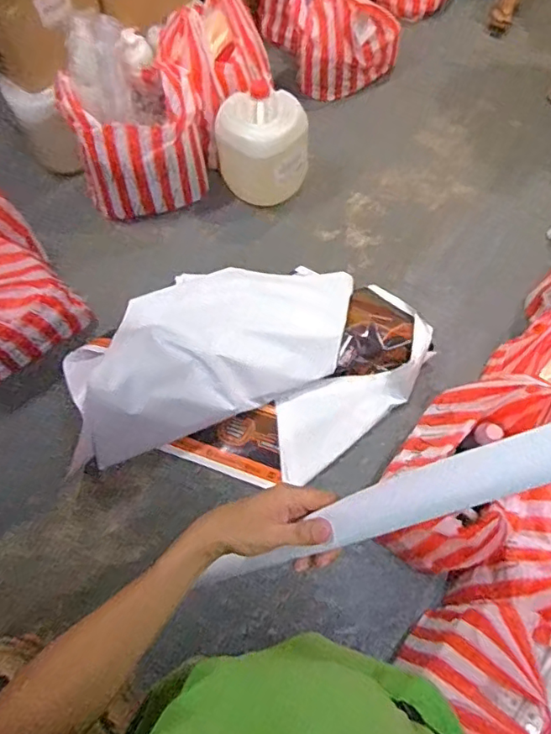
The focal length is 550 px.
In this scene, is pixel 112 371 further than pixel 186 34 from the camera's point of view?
No

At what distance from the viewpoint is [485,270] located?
1.886 m

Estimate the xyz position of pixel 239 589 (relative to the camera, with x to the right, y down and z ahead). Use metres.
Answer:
(-0.093, 0.584, 1.432)

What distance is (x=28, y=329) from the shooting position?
1.662m

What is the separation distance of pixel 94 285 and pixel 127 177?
44.7cm

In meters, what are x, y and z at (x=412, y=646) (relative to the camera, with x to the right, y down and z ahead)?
(0.334, 0.679, 1.329)

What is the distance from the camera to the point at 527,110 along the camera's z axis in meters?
2.246

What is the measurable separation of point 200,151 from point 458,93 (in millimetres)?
1194

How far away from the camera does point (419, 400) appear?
1.769 m

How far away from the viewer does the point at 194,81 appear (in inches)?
71.83

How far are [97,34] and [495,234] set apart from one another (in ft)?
4.750

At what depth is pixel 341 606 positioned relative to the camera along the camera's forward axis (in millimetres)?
1453

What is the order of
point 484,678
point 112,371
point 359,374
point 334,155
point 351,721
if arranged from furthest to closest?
point 334,155 → point 359,374 → point 112,371 → point 484,678 → point 351,721

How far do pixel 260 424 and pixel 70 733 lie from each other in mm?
1239

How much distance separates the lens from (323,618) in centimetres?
145.1

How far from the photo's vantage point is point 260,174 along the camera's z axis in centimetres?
195.0

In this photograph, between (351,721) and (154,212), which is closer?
(351,721)

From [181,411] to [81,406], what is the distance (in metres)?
0.290

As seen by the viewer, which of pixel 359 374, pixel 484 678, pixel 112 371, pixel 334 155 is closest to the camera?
pixel 484 678

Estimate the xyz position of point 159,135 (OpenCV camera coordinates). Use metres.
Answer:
(-0.378, -0.752, 1.776)

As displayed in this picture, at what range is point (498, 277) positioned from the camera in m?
1.883

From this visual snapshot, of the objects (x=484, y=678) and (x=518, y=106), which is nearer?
(x=484, y=678)

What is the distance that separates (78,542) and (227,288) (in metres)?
0.905
